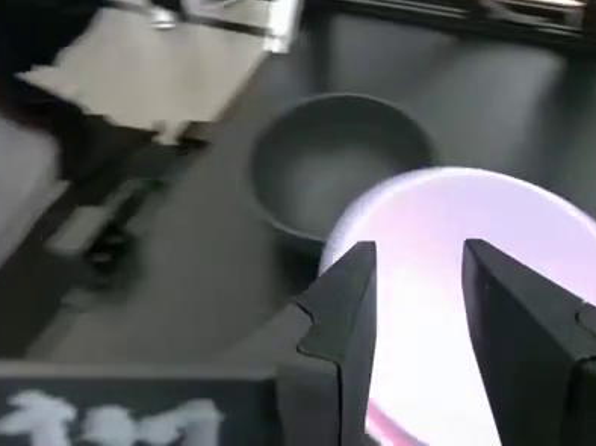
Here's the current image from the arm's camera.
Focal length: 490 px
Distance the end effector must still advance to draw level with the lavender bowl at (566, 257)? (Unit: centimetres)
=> Roughly 12.7cm
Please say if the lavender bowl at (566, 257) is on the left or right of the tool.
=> Right
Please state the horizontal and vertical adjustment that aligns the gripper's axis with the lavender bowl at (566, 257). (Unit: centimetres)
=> Right: 9.0cm, down: 7.4cm
